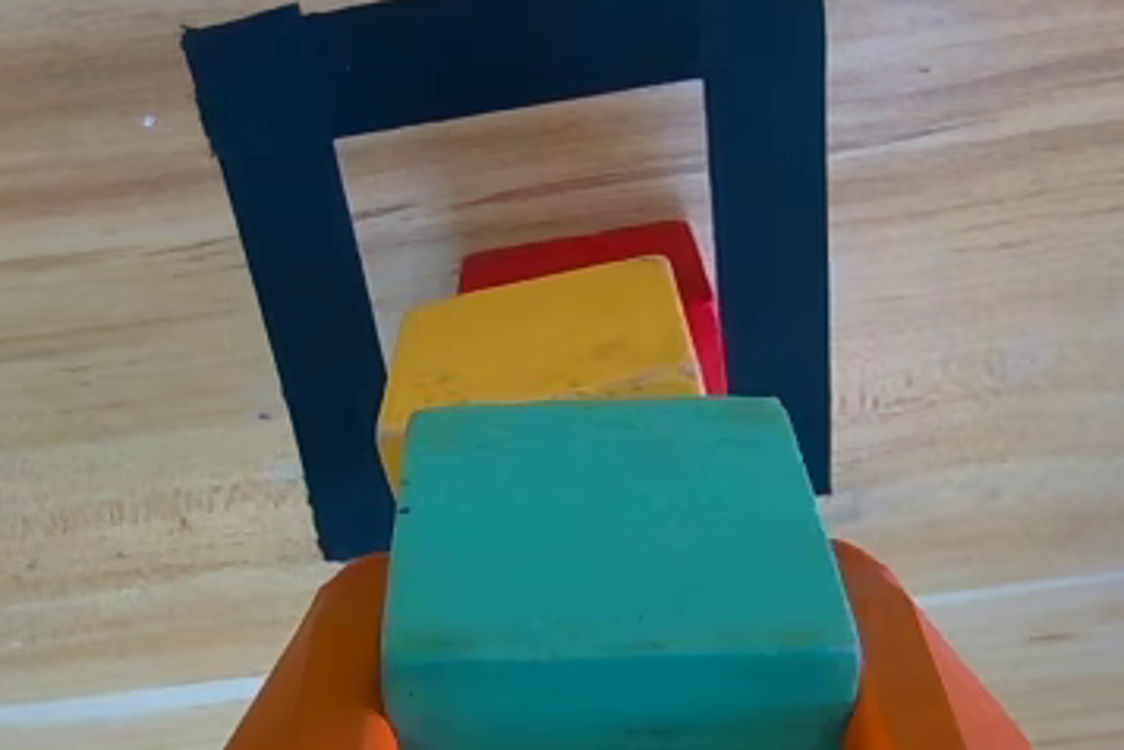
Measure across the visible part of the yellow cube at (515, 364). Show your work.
Real size ~ 3.8 cm
Edges: (384, 404), (680, 314)
Apparent size = sqrt((680 - 384)**2 + (404 - 314)**2) = 309 px
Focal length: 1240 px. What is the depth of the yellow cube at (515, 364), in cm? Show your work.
Depth = focal length * real size / apparent size = 1240 * 3.8 / 309 = 15.2 cm
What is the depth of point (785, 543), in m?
0.114
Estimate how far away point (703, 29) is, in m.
0.200
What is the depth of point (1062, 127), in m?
0.208
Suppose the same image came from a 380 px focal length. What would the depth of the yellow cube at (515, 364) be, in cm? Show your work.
Depth = focal length * real size / apparent size = 380 * 3.8 / 309 = 4.7 cm
